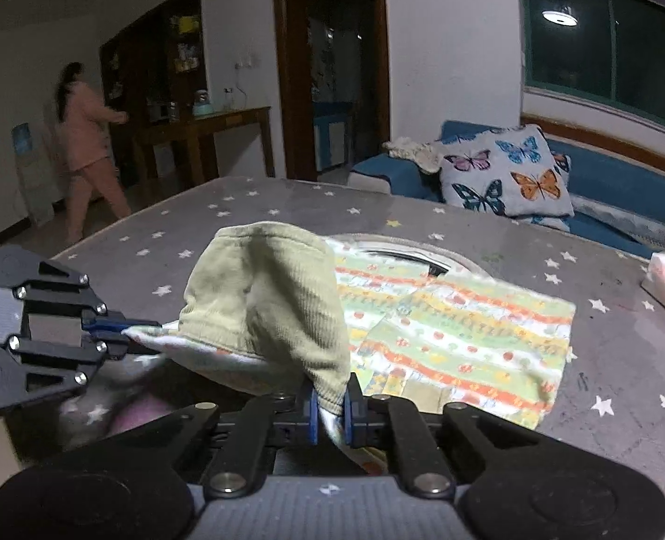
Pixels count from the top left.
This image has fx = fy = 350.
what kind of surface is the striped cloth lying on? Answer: it's on a grey surface with a white star pattern.
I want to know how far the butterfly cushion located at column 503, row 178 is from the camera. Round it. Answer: 1.2 m
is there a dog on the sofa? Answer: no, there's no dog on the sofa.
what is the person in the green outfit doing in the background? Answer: the outfit is actually pink, and the person looks like they're walking.
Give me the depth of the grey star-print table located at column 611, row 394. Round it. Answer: 0.2 m
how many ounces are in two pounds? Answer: there are 32 ounces in two pounds.
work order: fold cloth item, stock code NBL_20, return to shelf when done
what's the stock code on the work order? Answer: NBL_20
